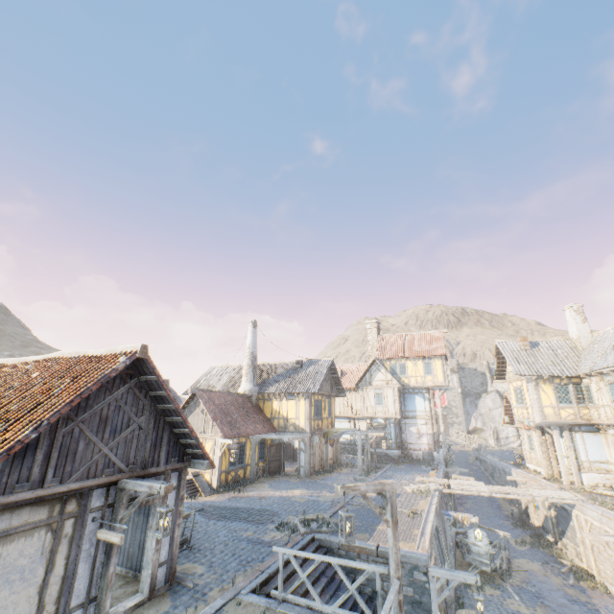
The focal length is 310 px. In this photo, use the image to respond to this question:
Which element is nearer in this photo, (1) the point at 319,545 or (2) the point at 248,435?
(1) the point at 319,545

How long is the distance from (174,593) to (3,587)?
4123 millimetres

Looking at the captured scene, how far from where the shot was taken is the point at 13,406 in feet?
21.4

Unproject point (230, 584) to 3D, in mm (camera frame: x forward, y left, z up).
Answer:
(8477, 2106, -7669)

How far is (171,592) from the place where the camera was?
8094 mm

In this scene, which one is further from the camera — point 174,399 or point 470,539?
point 470,539

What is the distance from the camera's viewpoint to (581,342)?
874 inches

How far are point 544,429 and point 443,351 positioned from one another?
9.92 m

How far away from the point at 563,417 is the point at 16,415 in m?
27.2

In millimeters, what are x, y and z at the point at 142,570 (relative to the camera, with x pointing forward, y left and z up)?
(7969, 4271, -6836)

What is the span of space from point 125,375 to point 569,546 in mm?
25066

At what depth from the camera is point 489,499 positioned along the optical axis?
89.8 ft

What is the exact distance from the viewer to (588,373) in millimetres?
19203

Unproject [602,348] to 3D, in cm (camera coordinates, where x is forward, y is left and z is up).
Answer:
(1956, -1886, -266)

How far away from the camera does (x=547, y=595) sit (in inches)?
551

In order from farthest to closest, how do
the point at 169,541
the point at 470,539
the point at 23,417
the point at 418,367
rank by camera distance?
1. the point at 418,367
2. the point at 470,539
3. the point at 169,541
4. the point at 23,417

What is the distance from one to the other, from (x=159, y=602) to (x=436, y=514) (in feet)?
41.5

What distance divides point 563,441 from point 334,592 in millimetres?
20559

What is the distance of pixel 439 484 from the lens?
19.9 metres

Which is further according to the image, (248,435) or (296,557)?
(248,435)

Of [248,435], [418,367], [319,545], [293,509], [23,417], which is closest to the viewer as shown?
[23,417]

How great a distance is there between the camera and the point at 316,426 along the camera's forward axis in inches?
954

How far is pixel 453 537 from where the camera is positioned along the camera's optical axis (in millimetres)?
19266
